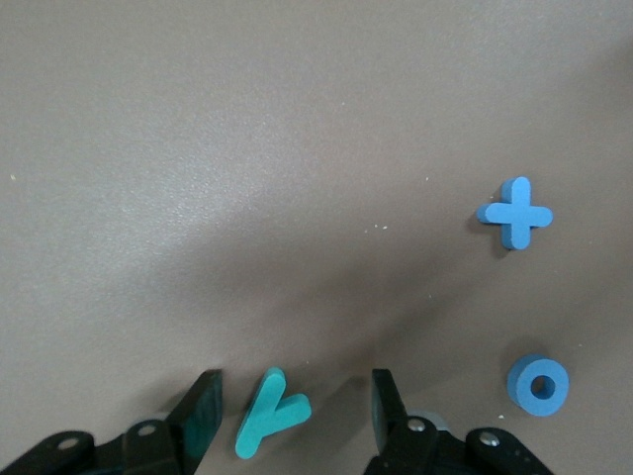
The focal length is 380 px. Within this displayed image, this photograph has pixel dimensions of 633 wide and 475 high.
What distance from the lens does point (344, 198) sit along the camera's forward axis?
158 millimetres

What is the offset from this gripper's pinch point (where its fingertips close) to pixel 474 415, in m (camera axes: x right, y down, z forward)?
(0.078, 0.014, 0.003)

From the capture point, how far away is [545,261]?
0.559 feet

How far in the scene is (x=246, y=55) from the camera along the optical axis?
15.2cm

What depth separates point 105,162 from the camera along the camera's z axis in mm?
145

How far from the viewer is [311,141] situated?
0.156 metres

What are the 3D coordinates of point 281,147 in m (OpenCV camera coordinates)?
(-0.015, -0.038, 0.154)

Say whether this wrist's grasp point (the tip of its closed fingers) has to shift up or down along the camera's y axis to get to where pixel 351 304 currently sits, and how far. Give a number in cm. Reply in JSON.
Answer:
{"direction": "up", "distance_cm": 3.6}

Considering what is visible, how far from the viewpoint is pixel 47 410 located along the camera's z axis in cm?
14.4

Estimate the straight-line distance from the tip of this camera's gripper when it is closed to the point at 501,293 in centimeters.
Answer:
9.9

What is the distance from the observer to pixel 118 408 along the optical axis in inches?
5.81

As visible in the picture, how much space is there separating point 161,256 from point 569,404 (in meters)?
0.190

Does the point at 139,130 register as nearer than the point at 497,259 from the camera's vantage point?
Yes

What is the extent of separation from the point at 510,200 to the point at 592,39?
8.5 centimetres

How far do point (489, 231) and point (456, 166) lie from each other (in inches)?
1.24

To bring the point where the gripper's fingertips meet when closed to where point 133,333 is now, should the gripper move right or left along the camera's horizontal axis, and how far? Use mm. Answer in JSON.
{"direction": "left", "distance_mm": 62}

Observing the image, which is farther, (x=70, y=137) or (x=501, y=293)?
(x=501, y=293)

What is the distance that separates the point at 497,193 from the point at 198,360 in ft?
0.473

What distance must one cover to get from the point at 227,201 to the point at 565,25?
0.168 metres

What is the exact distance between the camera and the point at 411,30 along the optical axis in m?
0.160

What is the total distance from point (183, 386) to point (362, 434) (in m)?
0.077

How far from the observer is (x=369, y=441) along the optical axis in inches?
6.35

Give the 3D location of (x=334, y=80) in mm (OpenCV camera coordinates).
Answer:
(6, -66, 156)

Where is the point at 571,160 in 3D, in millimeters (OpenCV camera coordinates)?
(113, -37, 171)

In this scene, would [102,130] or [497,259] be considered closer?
[102,130]
